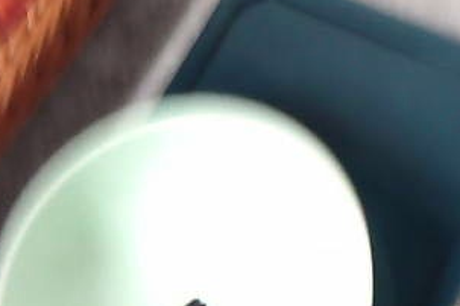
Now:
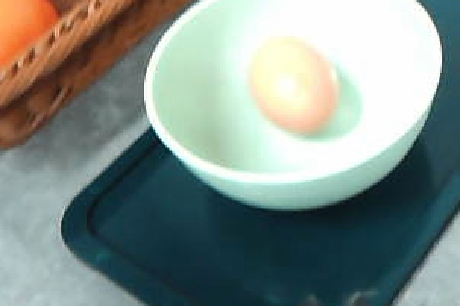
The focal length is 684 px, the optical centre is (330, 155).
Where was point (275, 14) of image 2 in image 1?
[149, 178]
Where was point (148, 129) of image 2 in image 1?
out of view
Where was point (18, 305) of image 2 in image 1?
out of view
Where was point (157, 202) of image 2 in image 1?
out of view
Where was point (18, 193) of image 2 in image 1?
out of view
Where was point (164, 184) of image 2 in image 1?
out of view
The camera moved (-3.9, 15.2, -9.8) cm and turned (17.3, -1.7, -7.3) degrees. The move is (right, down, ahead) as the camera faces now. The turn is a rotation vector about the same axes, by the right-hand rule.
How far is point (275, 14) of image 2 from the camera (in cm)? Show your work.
Match in image 1: (149, 178)
Lens distortion: small
Without the rotation = (149, 178) rotated by (-17.3, 1.7, 7.3) degrees = (147, 368)
Disparity in y = 368 − 14 = 354 px
Pixels from centre = 368 − 155 = 213 px
Depth = (focal length × move down − pixels from centre × move ahead) / disparity = (684 × 15.2 − 213 × (-9.8)) / 354 = (10396.8 − (-2087.4)) / 354 = 12484.2 / 354 = 35.3 cm
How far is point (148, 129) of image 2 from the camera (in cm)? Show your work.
Match in image 1: out of view, so can't triangulate
Depth ≈ 37.1 cm
